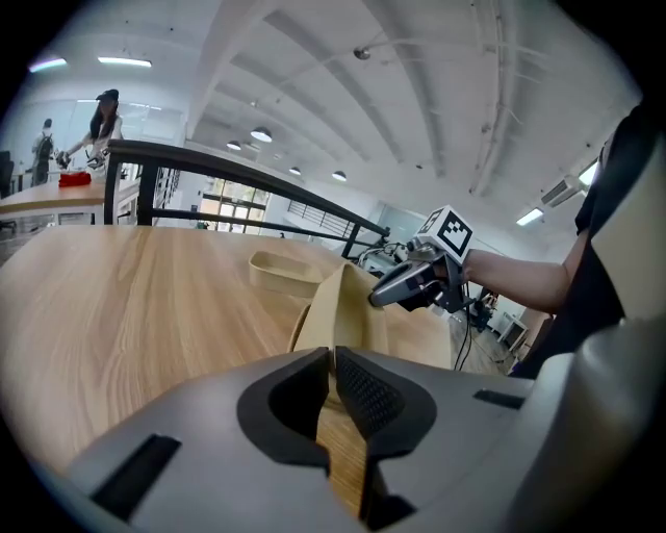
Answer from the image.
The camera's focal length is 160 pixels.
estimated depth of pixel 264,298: 29.9 centimeters.
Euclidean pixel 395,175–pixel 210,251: 634.6 centimeters.
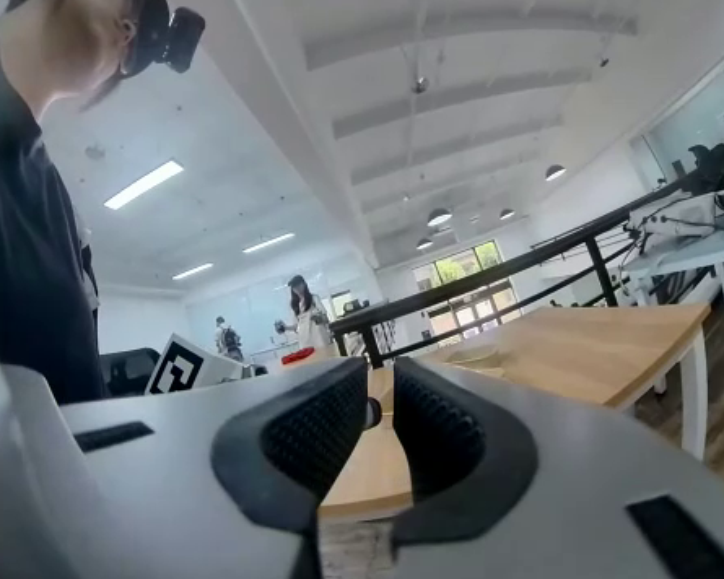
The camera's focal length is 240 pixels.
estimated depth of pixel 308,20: 150.1 centimeters.
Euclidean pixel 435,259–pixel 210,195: 583.7 centimeters.
